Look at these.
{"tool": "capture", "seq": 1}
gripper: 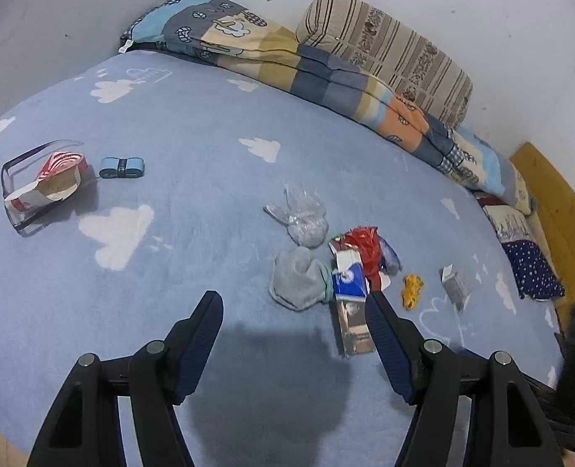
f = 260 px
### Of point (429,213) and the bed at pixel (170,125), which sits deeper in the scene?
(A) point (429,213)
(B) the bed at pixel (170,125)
A

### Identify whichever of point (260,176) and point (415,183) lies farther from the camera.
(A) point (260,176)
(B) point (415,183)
B

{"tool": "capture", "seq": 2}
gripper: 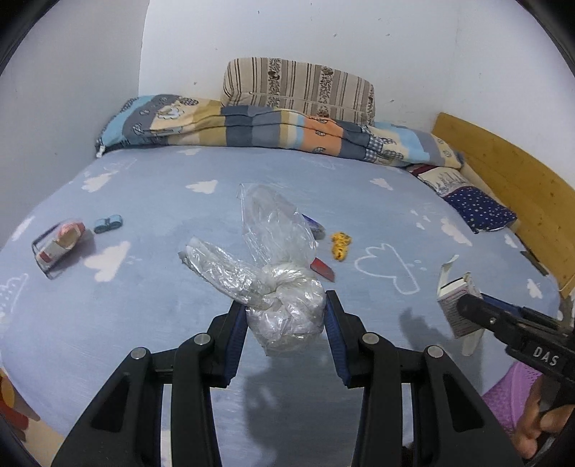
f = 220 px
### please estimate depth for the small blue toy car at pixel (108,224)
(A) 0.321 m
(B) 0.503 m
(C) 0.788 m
A

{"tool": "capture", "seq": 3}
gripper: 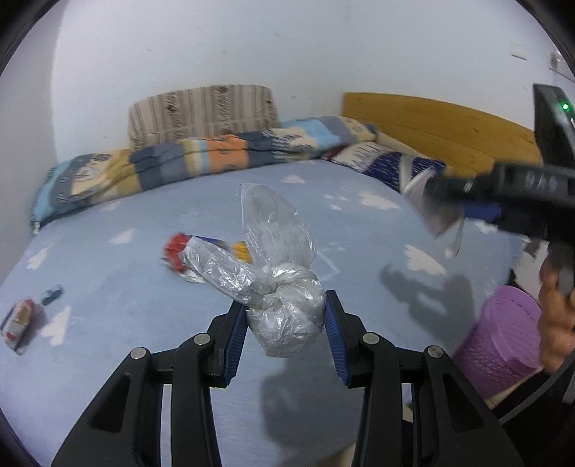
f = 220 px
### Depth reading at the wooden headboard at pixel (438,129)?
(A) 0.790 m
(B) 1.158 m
A

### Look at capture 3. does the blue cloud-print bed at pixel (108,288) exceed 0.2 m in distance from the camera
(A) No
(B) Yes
B

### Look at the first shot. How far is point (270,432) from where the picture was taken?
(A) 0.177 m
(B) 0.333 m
A

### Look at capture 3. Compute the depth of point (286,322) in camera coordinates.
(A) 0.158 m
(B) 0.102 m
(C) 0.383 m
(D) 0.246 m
B

